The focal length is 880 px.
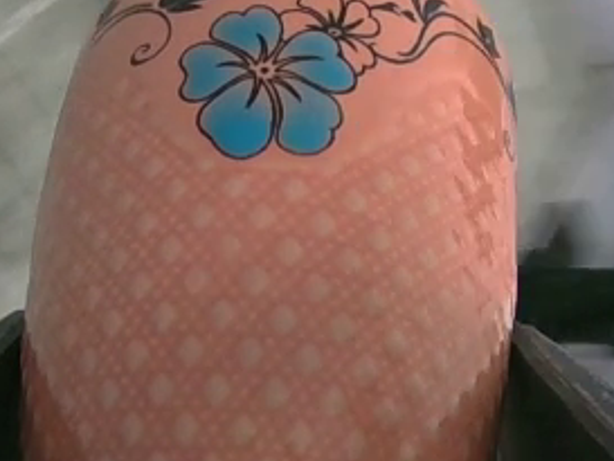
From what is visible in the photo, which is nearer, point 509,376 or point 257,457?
point 257,457

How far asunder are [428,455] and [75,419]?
0.042 m

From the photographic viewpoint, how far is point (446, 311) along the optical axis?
0.111m

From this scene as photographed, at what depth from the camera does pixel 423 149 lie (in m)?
0.121

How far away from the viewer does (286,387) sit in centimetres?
10.0

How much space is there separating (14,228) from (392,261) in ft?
1.072

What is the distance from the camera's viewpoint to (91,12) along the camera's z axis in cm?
43.2

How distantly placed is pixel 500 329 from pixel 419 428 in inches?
0.92

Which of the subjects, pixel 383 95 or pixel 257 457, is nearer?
pixel 257 457

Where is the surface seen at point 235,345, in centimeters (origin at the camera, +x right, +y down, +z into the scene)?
(-0.8, 1.3, 10.2)

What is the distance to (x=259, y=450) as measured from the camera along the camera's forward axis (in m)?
0.097

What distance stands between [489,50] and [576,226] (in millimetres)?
651

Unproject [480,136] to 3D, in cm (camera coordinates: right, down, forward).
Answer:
(2.5, -1.4, 12.9)

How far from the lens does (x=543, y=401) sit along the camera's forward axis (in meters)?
0.116

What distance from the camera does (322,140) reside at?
0.380 feet

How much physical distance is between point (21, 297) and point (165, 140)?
1.021ft

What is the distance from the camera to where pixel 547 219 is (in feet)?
2.432

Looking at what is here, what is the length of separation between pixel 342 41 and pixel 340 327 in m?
0.045

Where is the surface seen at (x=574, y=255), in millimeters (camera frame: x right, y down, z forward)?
(228, 21, 747)

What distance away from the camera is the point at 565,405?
107 millimetres

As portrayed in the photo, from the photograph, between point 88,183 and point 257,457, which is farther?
point 88,183
